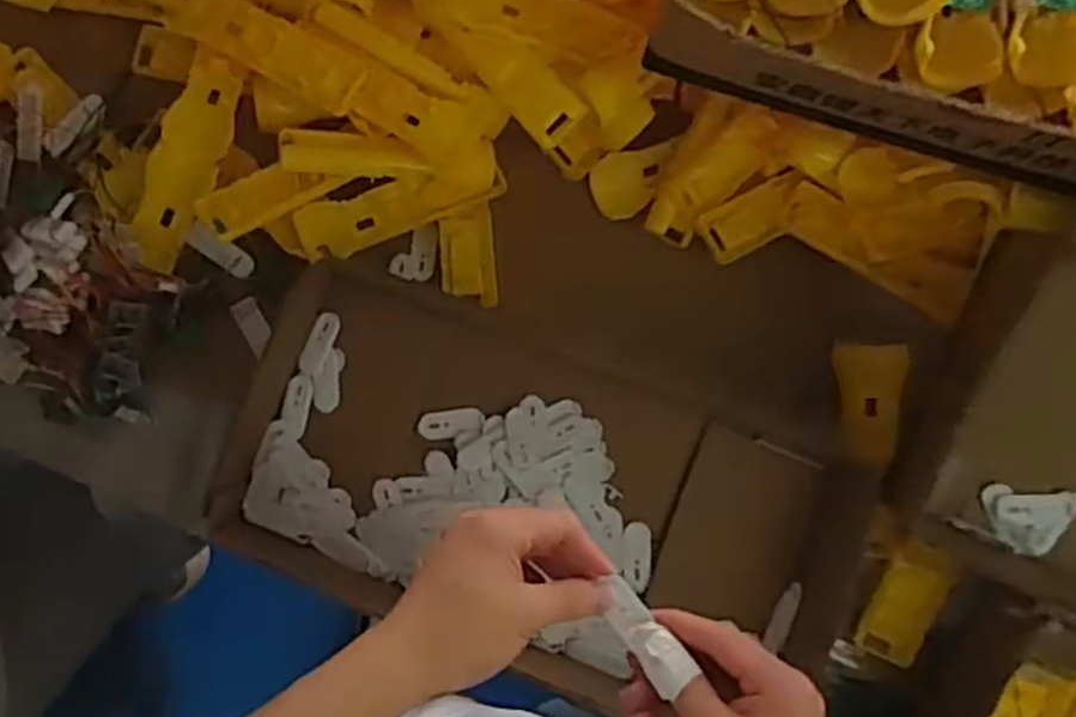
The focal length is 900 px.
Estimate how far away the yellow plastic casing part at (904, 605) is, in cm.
64.8
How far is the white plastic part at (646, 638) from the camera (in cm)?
46.3
